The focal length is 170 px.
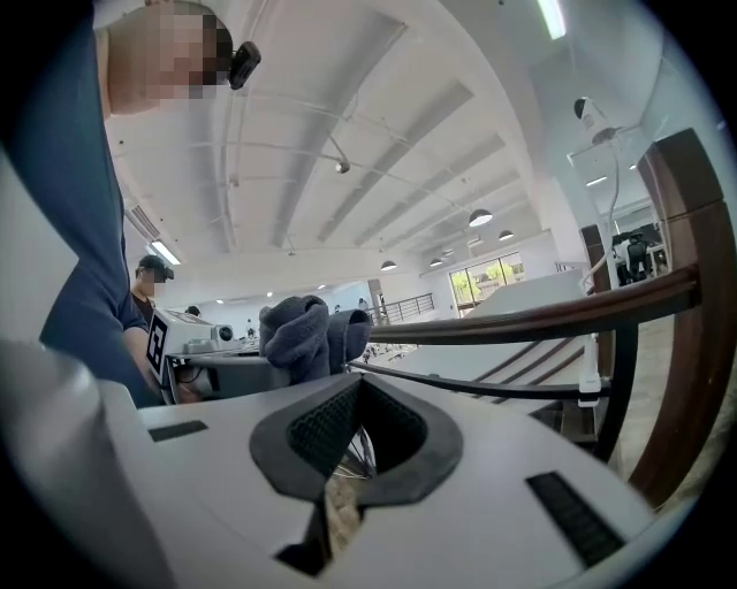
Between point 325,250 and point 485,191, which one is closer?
point 485,191

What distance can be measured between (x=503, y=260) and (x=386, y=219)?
14.017 feet

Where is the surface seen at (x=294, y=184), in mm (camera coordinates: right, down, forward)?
(-1428, -2096, 2976)

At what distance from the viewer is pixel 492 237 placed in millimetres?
5069

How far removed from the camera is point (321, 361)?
0.133m

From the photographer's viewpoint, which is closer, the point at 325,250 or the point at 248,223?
the point at 248,223

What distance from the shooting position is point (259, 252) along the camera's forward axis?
4.575m

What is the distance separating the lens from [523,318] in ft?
1.085

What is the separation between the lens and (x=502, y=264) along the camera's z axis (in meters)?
5.089

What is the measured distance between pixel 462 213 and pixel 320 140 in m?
4.386

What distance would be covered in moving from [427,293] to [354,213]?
136.23 inches

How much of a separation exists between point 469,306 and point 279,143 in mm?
6542

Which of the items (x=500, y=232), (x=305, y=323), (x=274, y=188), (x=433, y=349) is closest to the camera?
(x=305, y=323)

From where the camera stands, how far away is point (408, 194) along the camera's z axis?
4075 millimetres

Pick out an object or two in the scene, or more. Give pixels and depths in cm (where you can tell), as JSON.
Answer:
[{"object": "cloth", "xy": [305, 333], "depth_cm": 11.8}, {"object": "handrail", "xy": [541, 313]}]

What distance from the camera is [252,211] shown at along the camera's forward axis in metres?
3.232

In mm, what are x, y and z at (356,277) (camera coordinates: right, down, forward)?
(-340, -425, 5600)

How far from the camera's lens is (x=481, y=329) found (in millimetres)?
418
